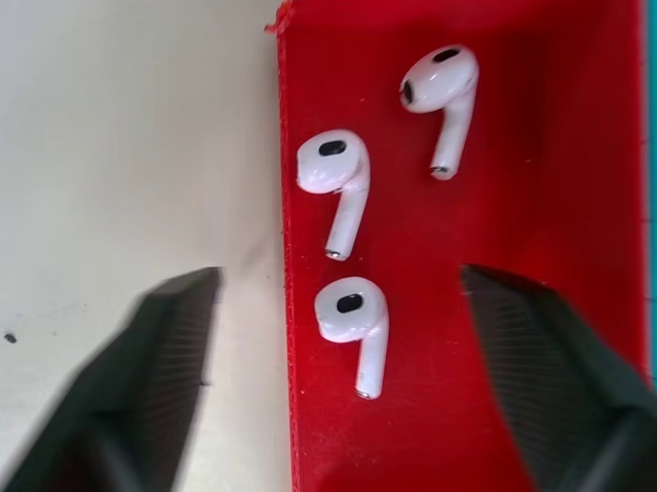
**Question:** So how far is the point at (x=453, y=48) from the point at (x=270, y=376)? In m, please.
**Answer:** About 0.101 metres apart.

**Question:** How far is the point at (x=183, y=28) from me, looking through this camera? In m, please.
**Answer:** I'd estimate 0.115 metres.

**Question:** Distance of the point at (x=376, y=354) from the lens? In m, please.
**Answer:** The point at (x=376, y=354) sits about 0.107 metres away.

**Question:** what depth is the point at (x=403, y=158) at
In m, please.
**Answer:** Approximately 0.115 metres.

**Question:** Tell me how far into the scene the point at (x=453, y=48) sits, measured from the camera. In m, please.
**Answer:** 0.103 metres from the camera.

